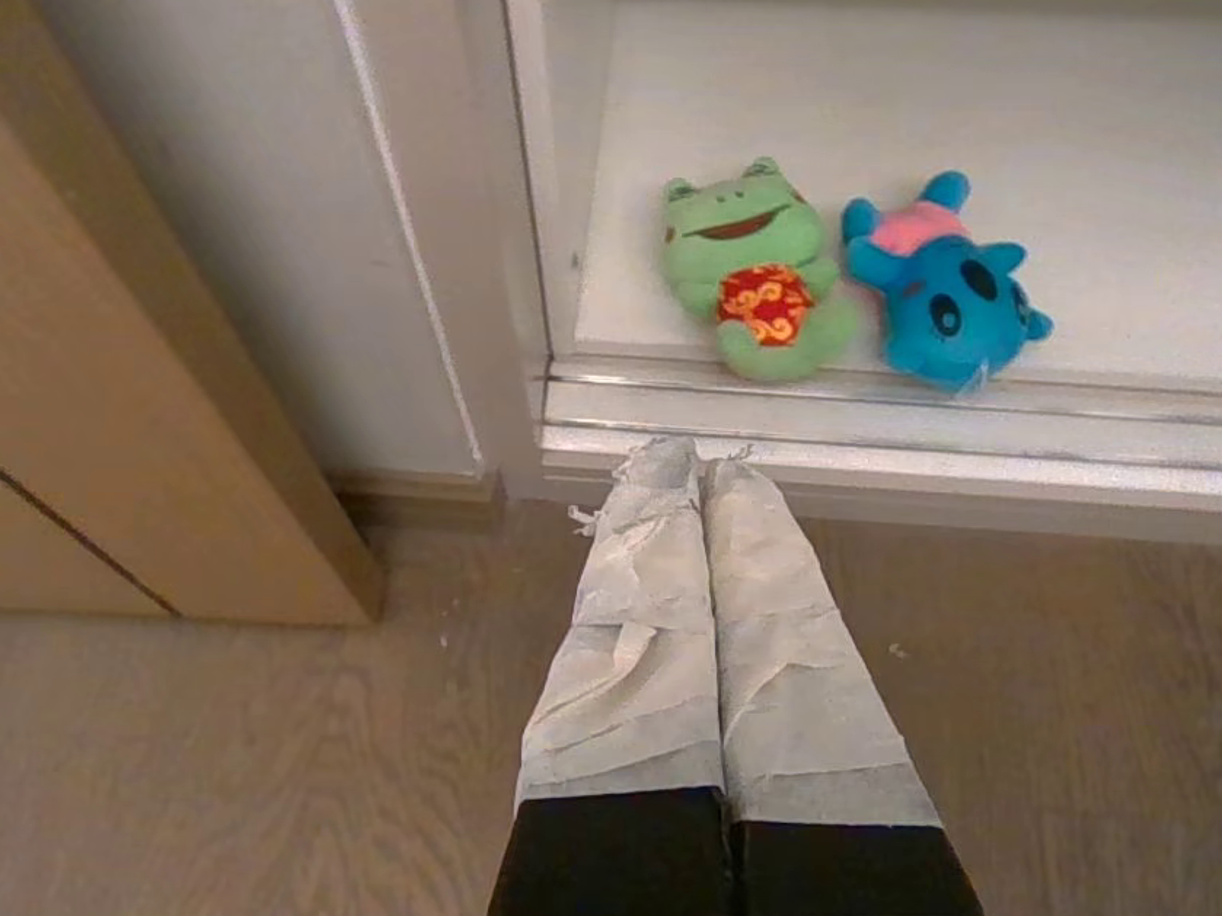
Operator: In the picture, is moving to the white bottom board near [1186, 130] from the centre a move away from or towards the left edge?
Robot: away from
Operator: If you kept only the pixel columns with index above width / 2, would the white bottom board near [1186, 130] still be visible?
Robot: yes
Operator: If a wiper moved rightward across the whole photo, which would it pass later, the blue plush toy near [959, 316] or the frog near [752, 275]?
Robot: the blue plush toy
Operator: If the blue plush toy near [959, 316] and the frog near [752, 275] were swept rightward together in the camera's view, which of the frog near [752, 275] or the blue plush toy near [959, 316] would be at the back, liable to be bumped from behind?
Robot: the frog
